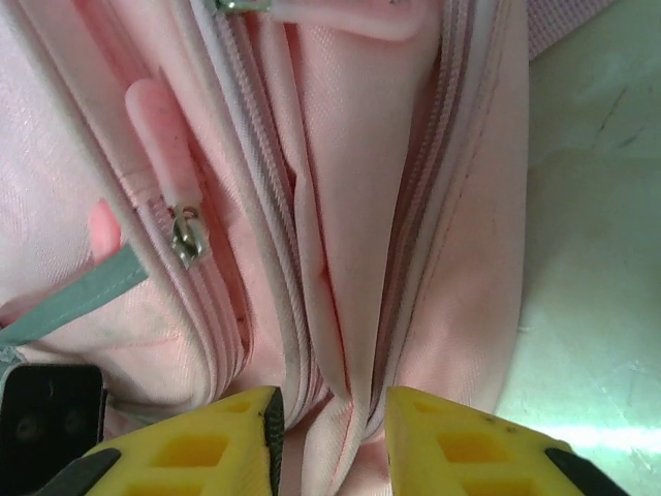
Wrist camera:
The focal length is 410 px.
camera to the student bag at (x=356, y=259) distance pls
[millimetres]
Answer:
~103 millimetres
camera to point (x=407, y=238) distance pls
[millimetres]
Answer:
~111 millimetres
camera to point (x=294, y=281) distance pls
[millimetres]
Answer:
~107 millimetres
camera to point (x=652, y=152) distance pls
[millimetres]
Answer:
~95 millimetres
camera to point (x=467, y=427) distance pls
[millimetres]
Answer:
~71 millimetres
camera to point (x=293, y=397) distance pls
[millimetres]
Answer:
~125 millimetres
